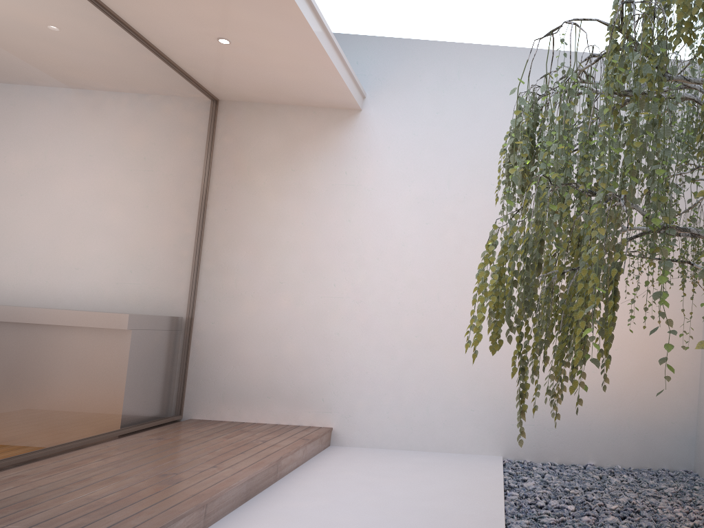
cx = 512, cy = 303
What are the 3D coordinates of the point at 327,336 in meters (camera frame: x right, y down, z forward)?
(-1.43, 0.26, 4.43)

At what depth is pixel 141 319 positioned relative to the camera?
3776 millimetres

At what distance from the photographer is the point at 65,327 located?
10.2 ft

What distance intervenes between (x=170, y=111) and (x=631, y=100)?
3.46 meters

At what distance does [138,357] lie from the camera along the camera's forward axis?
149 inches

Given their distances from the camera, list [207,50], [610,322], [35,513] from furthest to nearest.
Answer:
[207,50]
[35,513]
[610,322]

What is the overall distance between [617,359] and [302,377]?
2.41m

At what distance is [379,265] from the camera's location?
447 centimetres

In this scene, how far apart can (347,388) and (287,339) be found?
1.97ft

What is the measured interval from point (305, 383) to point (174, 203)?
1581 millimetres

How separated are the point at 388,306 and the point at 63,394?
6.63 feet

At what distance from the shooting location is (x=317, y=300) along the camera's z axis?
4438 mm

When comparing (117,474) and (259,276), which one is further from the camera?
(259,276)

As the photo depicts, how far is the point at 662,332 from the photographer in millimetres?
4497

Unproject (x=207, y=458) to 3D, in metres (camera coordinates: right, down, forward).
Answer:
(-1.69, 0.86, 3.21)

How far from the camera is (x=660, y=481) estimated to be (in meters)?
4.08

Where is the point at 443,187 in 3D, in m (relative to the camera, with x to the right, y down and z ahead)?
(-0.58, -0.90, 4.51)

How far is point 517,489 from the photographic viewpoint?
11.9 feet

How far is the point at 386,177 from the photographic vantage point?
4.50 m

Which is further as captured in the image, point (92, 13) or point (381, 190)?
point (381, 190)

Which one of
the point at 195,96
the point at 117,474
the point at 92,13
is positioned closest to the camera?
the point at 117,474

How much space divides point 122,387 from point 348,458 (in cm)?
149

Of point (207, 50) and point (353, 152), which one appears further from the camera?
point (353, 152)
